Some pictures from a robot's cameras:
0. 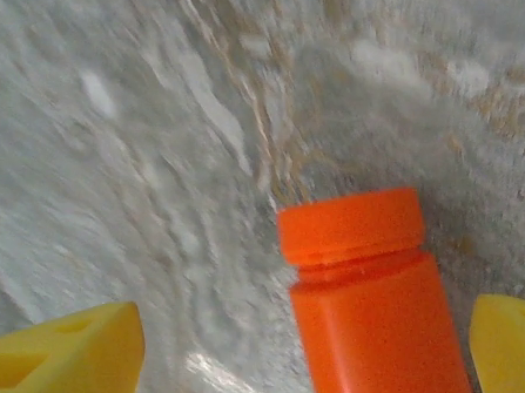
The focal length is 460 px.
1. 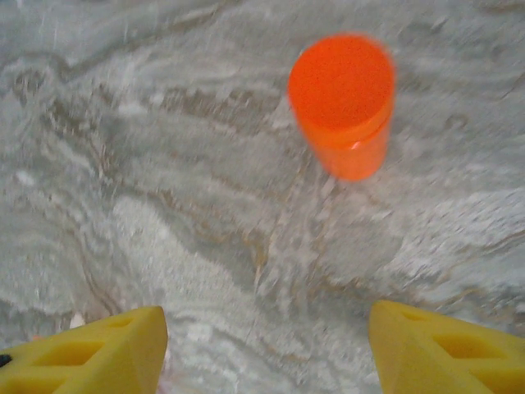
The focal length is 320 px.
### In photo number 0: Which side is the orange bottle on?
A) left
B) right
B)

